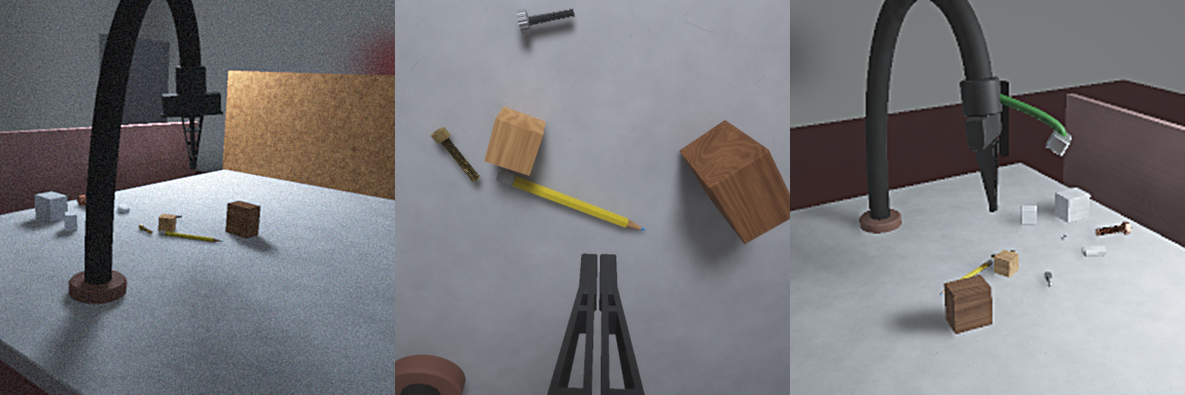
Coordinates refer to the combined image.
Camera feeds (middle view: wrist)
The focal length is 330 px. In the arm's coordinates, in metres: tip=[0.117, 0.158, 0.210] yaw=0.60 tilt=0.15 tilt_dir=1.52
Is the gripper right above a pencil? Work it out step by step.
Pencil: pixel (564, 200)
Going straight down, the gripper lands at: (584, 145)
Offset right in the picture ≈ -0.017 m
Offset up in the picture ≈ -0.045 m
Picture right, in the arm's axes = (cos(yaw), sin(yaw)) = (cos(0.60), sin(0.60)) = (0.825, 0.565)
Picture up, in the arm's axes = (-sin(yaw), cos(yaw)) = (-0.565, 0.825)
Move = offset right · picture right + offset up · picture up = -0.017 · (0.825, 0.565) + (-0.045) · (-0.565, 0.825) = (0.011, -0.047) m
Target = tip + move = (0.117, 0.158) + (0.011, -0.047) = (0.128, 0.111) m
Distance to move = √(0.011² + (-0.047)²) = 0.048 m
Lined up (within 0.02 m)? 0.048 ≥ 0.02, so no
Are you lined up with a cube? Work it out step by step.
Cube: pixel (514, 140)
Going straight down, the gripper lands at: (584, 145)
Offset right in the picture ≈ -0.050 m
Offset up in the picture ≈ 0.017 m
Picture right, in the arm's axes = (cos(yaw), sin(yaw)) = (cos(0.60), sin(0.60)) = (0.825, 0.565)
Picture up, in the arm's axes = (-sin(yaw), cos(yaw)) = (-0.565, 0.825)
Move = offset right · picture right + offset up · picture up = -0.050 · (0.825, 0.565) + 0.017 · (-0.565, 0.825) = (-0.051, -0.014) m
Target = tip + move = (0.117, 0.158) + (-0.051, -0.014) = (0.066, 0.144) m
Distance to move = √((-0.051)² + (-0.014)²) = 0.053 m
Lined up (within 0.02 m)? 0.053 ≥ 0.02, so no
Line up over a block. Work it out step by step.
Block: pixel (740, 180)
Going straight down, the gripper lands at: (584, 145)
Offset right in the picture ≈ 0.101 m
Offset up in the picture ≈ 0.000 m
Picture right, in the arm's axes = (cos(yaw), sin(yaw)) = (cos(0.60), sin(0.60)) = (0.825, 0.565)
Picture up, in the arm's axes = (-sin(yaw), cos(yaw)) = (-0.565, 0.825)
Move = offset right · picture right + offset up · picture up = 0.101 · (0.825, 0.565) + 0.000 · (-0.565, 0.825) = (0.083, 0.057) m
Target = tip + move = (0.117, 0.158) + (0.083, 0.057) = (0.200, 0.215) m
Distance to move = √(0.083² + 0.057²) = 0.101 m
Lined up before moving (within 0.02 m)? 0.101 ≥ 0.02, so no
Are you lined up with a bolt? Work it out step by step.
Bolt: pixel (540, 19)
Going straight down, the gripper lands at: (584, 145)
Offset right in the picture ≈ -0.028 m
Offset up in the picture ≈ 0.092 m
Picture right, in the arm's axes = (cos(yaw), sin(yaw)) = (cos(0.60), sin(0.60)) = (0.825, 0.565)
Picture up, in the arm's axes = (-sin(yaw), cos(yaw)) = (-0.565, 0.825)
Move = offset right · picture right + offset up · picture up = -0.028 · (0.825, 0.565) + 0.092 · (-0.565, 0.825) = (-0.075, 0.060) m
Target = tip + move = (0.117, 0.158) + (-0.075, 0.060) = (0.042, 0.218) m
Distance to move = √((-0.075)² + 0.060²) = 0.096 m
Lined up (within 0.02 m)? 0.096 ≥ 0.02, so no
